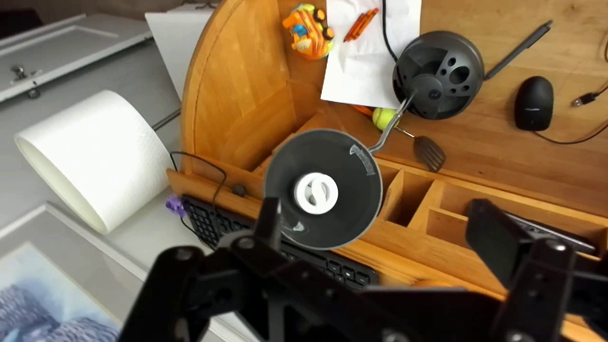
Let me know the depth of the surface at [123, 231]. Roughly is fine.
99 centimetres.
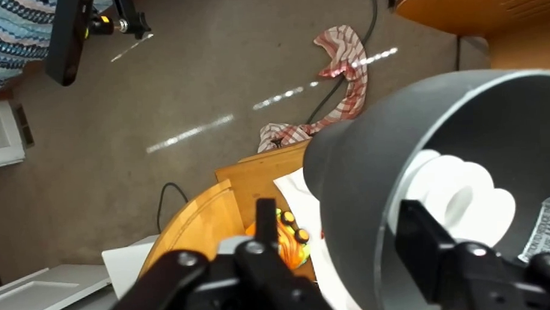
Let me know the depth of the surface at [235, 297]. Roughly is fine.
12 centimetres.
